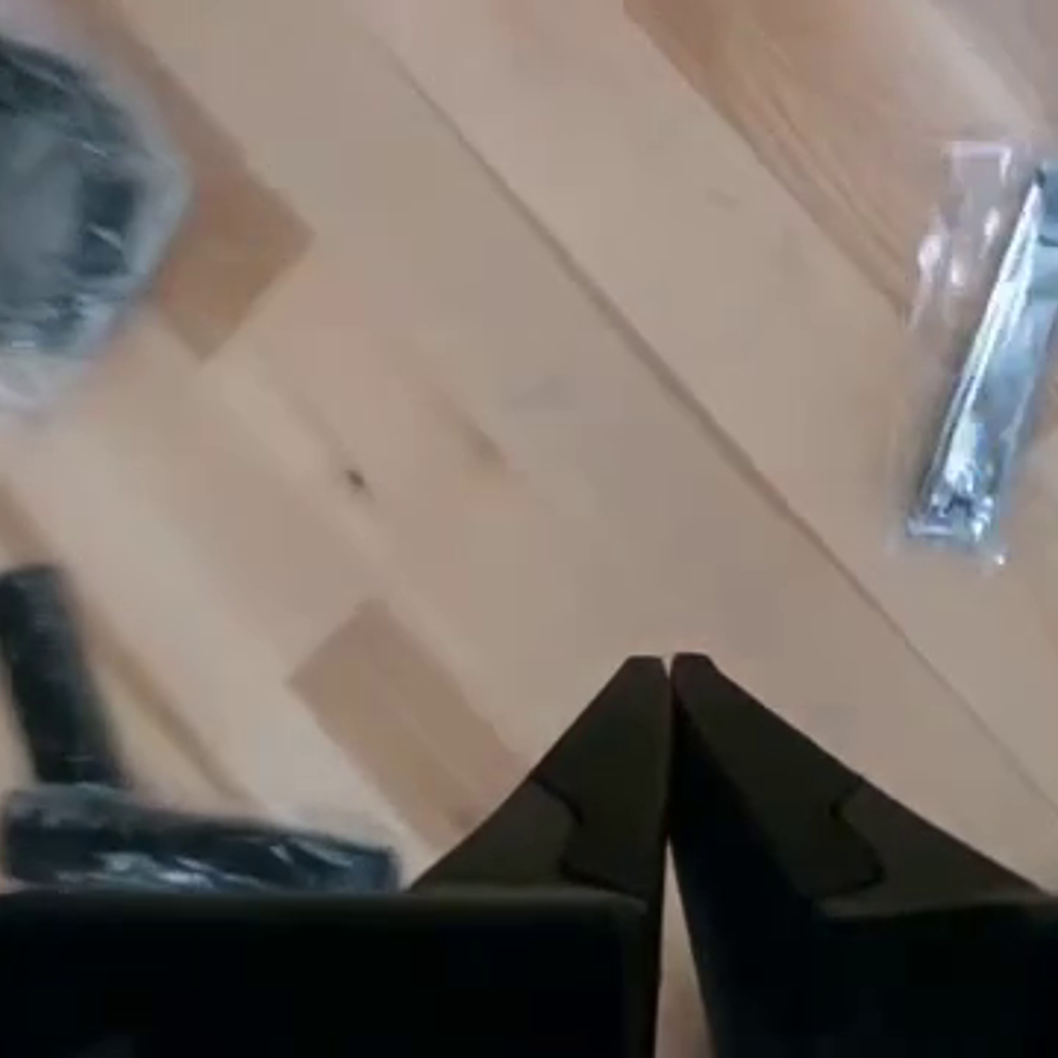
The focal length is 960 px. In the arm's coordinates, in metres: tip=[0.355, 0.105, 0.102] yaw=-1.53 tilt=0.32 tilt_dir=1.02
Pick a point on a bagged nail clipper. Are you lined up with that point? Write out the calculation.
Bagged nail clipper: at (1018, 218)
Where the gripper would land: (757, 526)
Offset right in the image: about 0.051 m
Offset up in the image: about 0.065 m
Image right, in the arm's axes = (cos(yaw), sin(yaw)) = (cos(-1.53), sin(-1.53)) = (0.041, -0.999)
Image up, in the arm's axes = (-sin(yaw), cos(yaw)) = (0.999, 0.041)
Move = offset right * image right + offset up * image up = 0.051 * (0.041, -0.999) + 0.065 * (0.999, 0.041) = (0.067, -0.048) m
Target = tip + move = (0.355, 0.105) + (0.067, -0.048) = (0.422, 0.057) m
Distance to move = sqrt(0.067^2 + (-0.048)^2) = 0.082 m
Lined up (within 0.02 m)? 0.082 >= 0.02, so no
